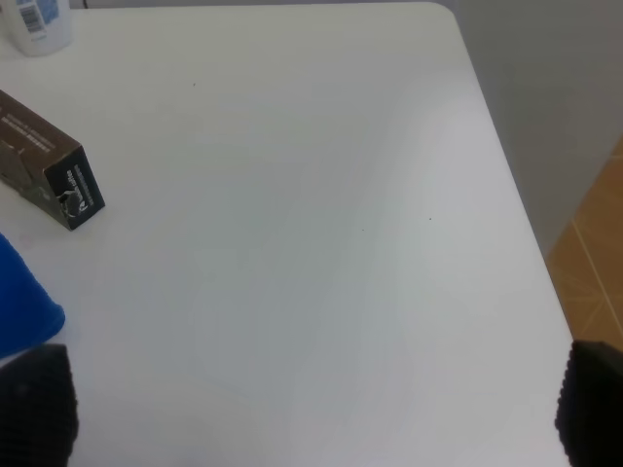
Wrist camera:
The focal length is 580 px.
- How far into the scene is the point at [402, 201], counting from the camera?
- Around 48.2 centimetres.
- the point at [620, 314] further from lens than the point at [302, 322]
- Yep
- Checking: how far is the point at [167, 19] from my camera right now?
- It's 63.5 centimetres away.
